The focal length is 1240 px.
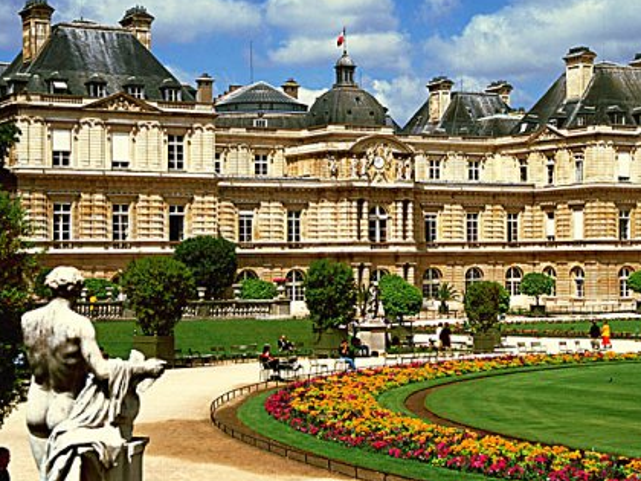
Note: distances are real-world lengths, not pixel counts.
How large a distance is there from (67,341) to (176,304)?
1322 inches

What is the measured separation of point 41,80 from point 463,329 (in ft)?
84.8

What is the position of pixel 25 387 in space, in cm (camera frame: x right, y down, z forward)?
(-488, 242, 2065)

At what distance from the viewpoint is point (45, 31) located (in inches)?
2760

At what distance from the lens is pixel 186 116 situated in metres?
69.6

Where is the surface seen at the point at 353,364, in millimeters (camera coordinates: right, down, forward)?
(1126, 4238, 42589)

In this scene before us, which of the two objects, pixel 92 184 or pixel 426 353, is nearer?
pixel 426 353

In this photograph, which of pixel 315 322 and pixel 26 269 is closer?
pixel 26 269

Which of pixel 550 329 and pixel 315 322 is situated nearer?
pixel 315 322

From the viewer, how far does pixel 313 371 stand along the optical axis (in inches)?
1692

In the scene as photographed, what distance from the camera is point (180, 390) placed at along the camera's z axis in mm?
37295

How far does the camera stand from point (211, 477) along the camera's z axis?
907 inches

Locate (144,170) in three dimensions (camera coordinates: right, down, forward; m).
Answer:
(-9.70, -3.86, 68.50)

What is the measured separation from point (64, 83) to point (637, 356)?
114ft

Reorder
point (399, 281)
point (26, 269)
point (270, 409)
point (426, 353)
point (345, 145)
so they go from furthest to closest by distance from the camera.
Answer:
point (345, 145)
point (399, 281)
point (426, 353)
point (270, 409)
point (26, 269)

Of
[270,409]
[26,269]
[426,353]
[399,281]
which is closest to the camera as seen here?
[26,269]

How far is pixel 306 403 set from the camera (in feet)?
102

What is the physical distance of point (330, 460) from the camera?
2384 cm

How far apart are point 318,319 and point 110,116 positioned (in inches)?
874

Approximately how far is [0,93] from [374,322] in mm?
28390

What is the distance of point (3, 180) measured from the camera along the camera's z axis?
63.0 meters

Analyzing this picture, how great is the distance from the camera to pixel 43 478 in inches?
449

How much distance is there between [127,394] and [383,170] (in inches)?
2678
